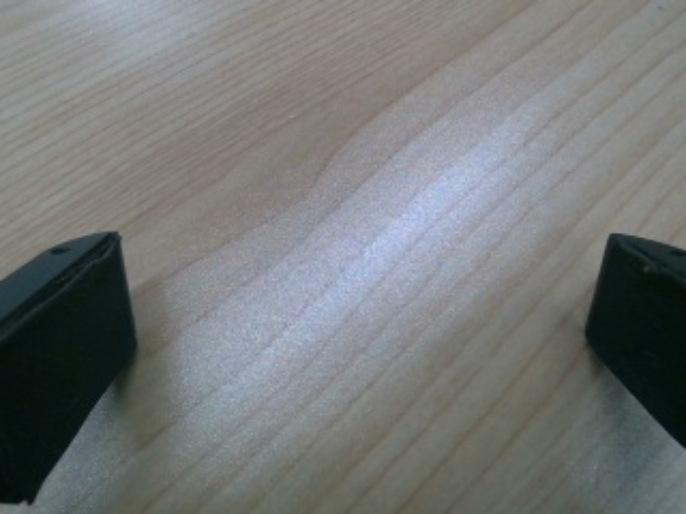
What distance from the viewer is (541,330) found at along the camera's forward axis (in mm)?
100

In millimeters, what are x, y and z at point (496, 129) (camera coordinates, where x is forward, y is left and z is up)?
(119, -39, 32)

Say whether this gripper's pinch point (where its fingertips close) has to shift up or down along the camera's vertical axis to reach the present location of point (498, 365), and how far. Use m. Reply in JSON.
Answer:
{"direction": "down", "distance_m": 0.027}

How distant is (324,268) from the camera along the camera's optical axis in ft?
0.340

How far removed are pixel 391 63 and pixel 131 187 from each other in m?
0.075

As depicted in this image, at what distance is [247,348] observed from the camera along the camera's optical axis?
9.6cm

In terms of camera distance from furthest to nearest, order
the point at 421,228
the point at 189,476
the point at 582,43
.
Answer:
1. the point at 582,43
2. the point at 421,228
3. the point at 189,476

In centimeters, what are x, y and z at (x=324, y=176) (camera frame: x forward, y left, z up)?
(11.2, 0.4, 1.9)

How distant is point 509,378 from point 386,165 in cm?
5.6

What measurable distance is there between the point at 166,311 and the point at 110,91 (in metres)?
0.064

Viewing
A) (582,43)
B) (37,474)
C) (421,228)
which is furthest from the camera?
(582,43)

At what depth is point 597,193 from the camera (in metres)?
0.113

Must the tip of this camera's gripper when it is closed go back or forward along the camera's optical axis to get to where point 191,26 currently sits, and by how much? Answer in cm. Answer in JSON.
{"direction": "forward", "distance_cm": 2.1}

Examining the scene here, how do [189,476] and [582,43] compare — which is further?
[582,43]

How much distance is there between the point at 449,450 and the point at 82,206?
3.81 inches

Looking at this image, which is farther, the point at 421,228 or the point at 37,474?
the point at 421,228

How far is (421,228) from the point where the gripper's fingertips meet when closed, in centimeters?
1.6

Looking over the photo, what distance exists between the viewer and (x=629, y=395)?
96mm

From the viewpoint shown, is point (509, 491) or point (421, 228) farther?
point (421, 228)

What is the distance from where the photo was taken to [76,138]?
0.114 m

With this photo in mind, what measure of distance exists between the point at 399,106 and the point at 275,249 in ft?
0.167

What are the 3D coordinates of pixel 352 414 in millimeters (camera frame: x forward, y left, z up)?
(92, -2, -31)

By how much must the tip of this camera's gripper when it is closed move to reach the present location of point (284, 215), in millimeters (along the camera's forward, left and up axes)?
(0, 15, 5)

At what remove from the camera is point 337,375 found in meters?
0.095

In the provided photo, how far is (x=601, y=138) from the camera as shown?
0.392 feet

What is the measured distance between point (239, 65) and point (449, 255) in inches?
2.97

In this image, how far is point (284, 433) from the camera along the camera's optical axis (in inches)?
3.55
